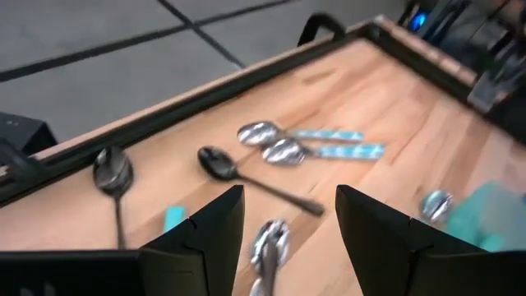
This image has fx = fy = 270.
Query: From the wrist camera view, how far is the turquoise handle at (x=360, y=152) from the fingertips? Roughly is fine.
Result: ~0.33 m.
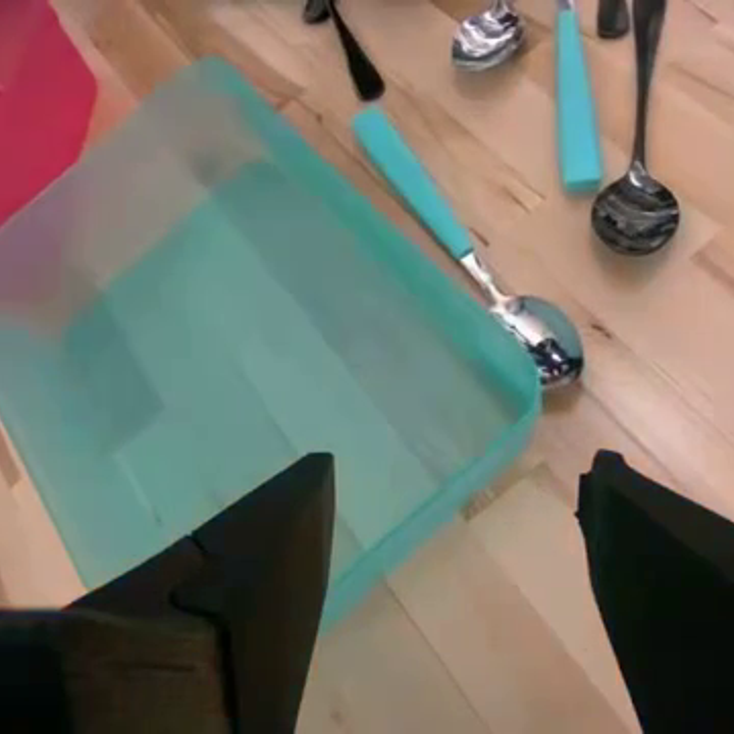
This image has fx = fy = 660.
Query: From the wrist camera view, how far is the shiny spoon bowl at (x=484, y=43) from the fingertips? Roughly is fine.
Result: ~0.31 m.
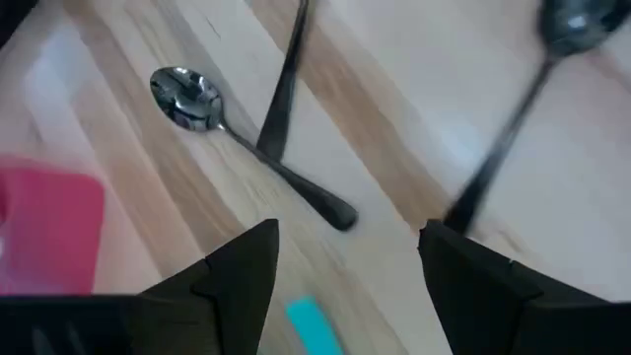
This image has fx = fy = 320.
Query: From the wrist camera view, how far is the shiny silver spoon at (x=187, y=97) from the fingertips? Roughly is fine.
Result: ~0.18 m.
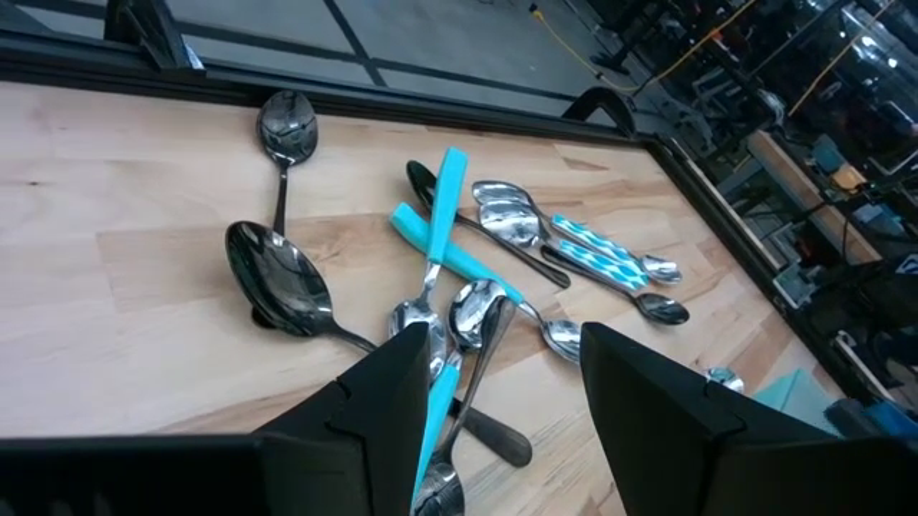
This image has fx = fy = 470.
Query: From the wrist camera view, how far is the dark spoon at (x=422, y=178) from the fingertips? Roughly is fine.
Result: ~0.25 m.
